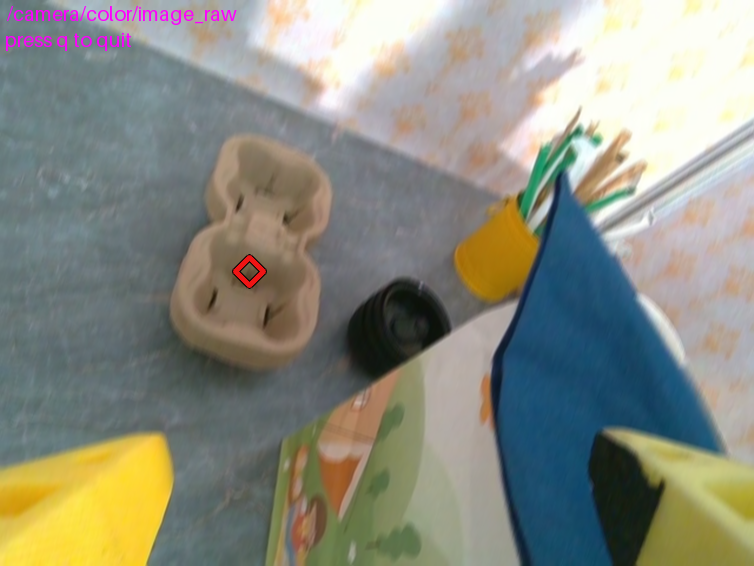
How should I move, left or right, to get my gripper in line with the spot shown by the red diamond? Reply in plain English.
left
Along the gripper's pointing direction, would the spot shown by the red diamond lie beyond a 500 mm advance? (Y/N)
N
